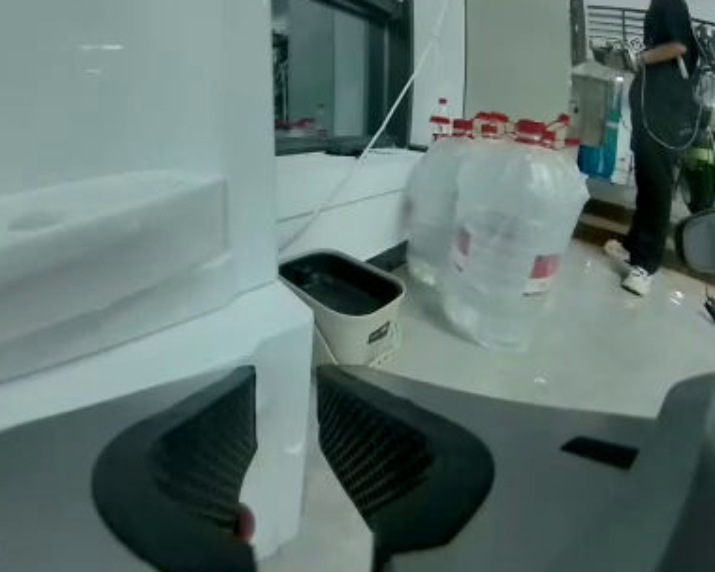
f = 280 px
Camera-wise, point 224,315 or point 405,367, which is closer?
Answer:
point 224,315
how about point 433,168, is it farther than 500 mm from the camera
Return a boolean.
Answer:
true
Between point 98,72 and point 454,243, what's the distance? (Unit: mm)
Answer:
roughly 741 mm
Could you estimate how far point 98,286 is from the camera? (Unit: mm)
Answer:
roughly 64 mm
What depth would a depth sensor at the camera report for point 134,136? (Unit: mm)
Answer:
roughly 77 mm
